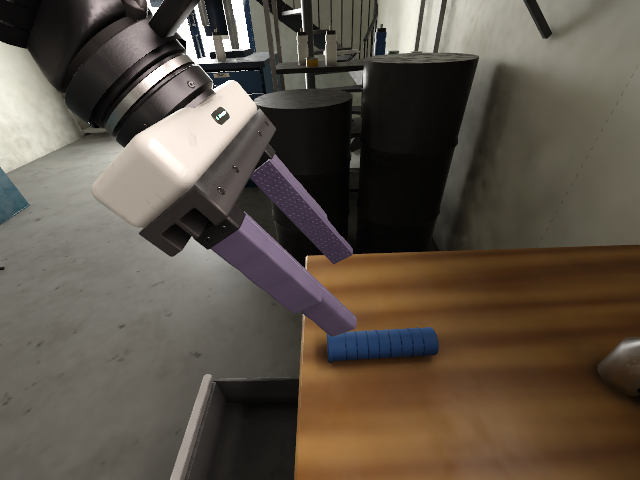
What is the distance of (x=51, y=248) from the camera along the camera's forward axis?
2063 millimetres

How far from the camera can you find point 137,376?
126.1cm

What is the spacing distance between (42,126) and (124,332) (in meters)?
4.066

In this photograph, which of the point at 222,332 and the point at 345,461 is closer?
the point at 345,461

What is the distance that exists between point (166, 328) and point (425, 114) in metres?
1.617

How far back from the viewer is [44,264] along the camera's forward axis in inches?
75.53

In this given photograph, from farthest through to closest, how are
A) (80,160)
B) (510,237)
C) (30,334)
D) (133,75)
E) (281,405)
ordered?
(80,160) > (30,334) > (510,237) > (281,405) > (133,75)

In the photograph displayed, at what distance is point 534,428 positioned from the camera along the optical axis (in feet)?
0.845

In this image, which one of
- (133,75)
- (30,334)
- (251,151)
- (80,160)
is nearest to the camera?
(133,75)

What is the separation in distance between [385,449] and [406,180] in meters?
1.255

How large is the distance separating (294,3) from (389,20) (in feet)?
4.853

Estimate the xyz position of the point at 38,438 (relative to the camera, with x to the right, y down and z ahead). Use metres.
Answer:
(-1.090, 0.769, 1.079)

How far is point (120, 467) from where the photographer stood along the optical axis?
0.996 m

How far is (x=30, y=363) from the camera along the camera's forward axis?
4.371ft

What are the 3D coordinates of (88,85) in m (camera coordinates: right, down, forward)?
(-0.104, -0.069, 0.125)

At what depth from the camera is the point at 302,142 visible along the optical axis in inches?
50.43

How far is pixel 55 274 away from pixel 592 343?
8.369ft

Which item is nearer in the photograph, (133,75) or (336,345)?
(133,75)

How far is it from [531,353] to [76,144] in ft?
18.271

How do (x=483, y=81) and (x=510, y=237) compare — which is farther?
(x=483, y=81)

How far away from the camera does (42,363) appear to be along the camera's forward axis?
4.363 ft

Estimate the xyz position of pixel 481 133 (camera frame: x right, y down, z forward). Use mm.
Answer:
(774, -511, 1336)

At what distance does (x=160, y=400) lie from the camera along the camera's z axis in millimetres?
1174
